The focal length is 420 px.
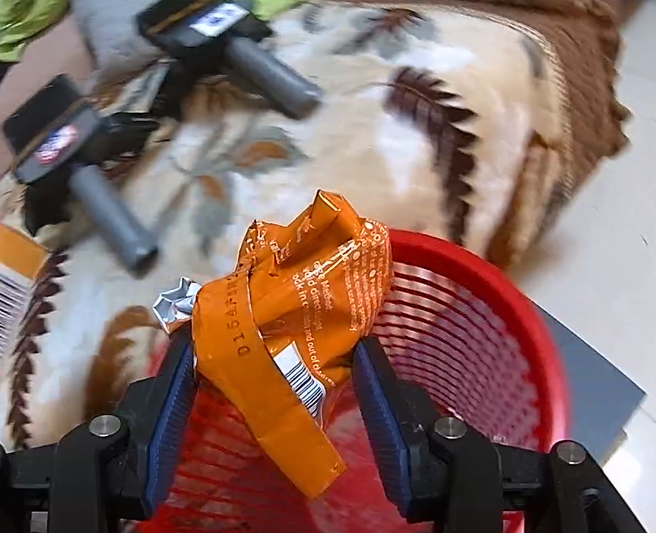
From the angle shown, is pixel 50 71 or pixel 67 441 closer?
pixel 67 441

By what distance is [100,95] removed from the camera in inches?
25.02

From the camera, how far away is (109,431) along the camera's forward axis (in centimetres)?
7.1

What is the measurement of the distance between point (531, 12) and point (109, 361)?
49.4 centimetres

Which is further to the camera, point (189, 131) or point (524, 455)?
point (189, 131)

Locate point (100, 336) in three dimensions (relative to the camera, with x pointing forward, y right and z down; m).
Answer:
(0.267, -0.160, 0.053)

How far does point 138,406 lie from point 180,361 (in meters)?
0.02

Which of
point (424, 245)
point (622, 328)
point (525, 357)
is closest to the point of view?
point (525, 357)

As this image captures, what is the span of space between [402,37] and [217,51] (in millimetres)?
183

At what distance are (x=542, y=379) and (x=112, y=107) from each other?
2.208 feet

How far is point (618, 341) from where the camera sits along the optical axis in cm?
51.9

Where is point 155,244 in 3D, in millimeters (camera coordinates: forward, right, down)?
(293, -127, -15)

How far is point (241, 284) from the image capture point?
0.350ft

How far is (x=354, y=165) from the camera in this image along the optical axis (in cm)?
29.6

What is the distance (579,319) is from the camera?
0.56m

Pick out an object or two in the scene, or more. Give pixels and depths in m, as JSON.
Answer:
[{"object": "red basket", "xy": [506, 310], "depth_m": 0.184}]

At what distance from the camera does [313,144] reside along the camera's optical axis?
0.32 metres

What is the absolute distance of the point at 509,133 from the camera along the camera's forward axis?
31.9 centimetres
